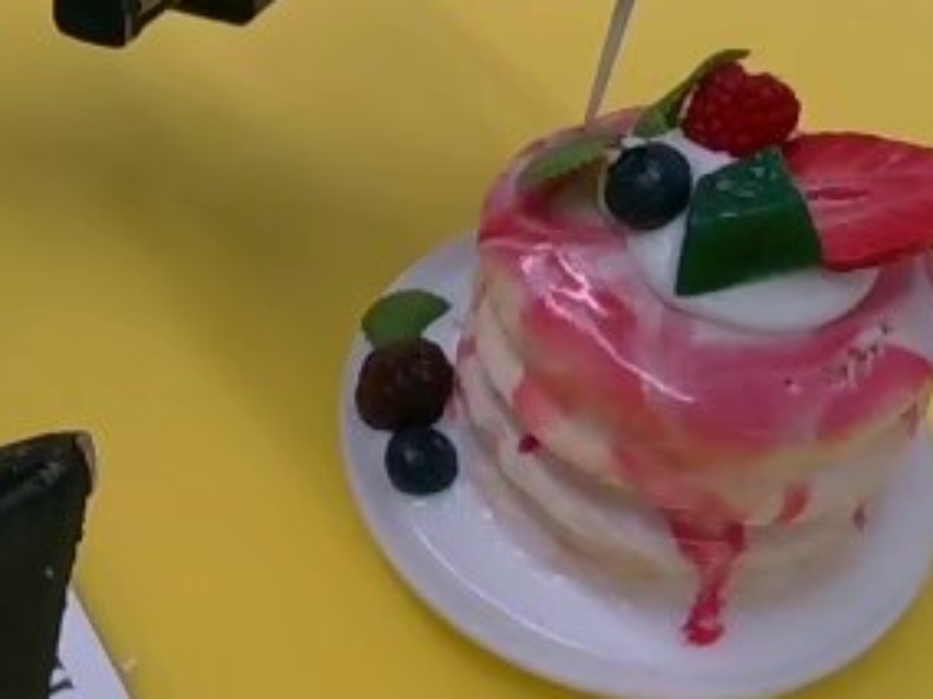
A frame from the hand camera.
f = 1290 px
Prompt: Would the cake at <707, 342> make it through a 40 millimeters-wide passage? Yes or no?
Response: No

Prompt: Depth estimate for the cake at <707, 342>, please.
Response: In this image, the depth of the cake at <707, 342> is roughly 0.204 meters.

